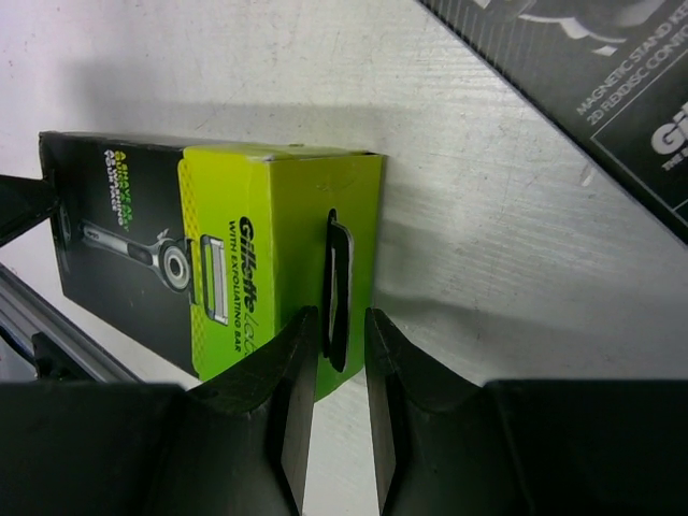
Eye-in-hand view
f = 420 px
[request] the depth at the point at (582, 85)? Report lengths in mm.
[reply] 74 millimetres
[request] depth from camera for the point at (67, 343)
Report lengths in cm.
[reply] 42.9 centimetres
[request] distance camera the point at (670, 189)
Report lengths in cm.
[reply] 7.0 centimetres
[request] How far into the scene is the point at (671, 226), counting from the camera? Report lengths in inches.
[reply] 2.8 inches
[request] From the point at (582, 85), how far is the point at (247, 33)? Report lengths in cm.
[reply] 16.2 centimetres
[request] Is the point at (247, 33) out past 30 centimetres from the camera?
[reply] no
